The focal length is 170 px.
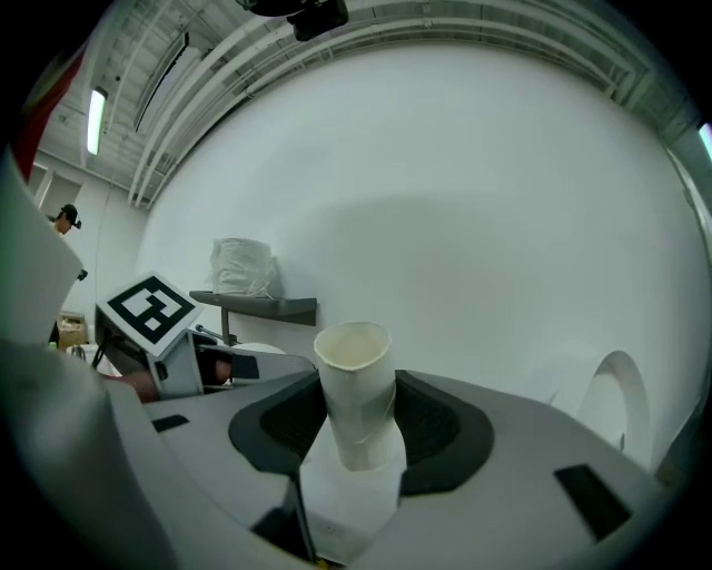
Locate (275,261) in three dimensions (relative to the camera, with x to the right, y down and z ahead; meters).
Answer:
(-0.180, -0.053, 0.338)

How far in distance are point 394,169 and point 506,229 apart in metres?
0.230

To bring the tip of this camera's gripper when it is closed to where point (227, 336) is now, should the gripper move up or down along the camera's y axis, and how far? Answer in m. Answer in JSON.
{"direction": "down", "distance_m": 0.039}

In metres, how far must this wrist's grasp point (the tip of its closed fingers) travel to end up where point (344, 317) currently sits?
0.167

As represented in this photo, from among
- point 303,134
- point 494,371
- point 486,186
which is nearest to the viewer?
point 494,371

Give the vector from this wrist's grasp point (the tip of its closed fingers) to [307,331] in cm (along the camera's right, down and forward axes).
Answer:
(-8.5, 2.9, 18.3)

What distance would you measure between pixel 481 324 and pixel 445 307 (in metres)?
0.060

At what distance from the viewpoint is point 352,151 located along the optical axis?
0.326m

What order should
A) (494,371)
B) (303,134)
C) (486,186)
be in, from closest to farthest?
(494,371) → (486,186) → (303,134)

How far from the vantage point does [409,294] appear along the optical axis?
24.7cm

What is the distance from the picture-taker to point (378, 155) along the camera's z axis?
304mm

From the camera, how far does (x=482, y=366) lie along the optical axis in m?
0.200

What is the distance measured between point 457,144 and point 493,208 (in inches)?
6.78

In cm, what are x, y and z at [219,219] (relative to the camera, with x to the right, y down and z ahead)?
(-48.3, -22.9, 46.2)

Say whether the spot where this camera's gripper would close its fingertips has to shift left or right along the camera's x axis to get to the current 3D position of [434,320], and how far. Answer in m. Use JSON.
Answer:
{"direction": "right", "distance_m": 0.118}

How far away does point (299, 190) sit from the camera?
35.0cm

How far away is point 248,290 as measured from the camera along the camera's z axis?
0.839 ft

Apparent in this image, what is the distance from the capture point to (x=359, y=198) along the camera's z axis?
11.66 inches

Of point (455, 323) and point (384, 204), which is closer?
point (455, 323)

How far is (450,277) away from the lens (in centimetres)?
23.2

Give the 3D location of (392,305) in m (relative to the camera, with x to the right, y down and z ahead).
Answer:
(0.051, 0.031, 0.253)

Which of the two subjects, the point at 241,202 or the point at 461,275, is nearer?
the point at 461,275

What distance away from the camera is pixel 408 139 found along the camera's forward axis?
292 mm

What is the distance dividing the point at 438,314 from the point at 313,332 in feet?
0.688

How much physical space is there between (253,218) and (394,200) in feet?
1.206

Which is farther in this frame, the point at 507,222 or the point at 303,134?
the point at 303,134

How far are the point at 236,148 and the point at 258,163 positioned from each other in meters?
0.379
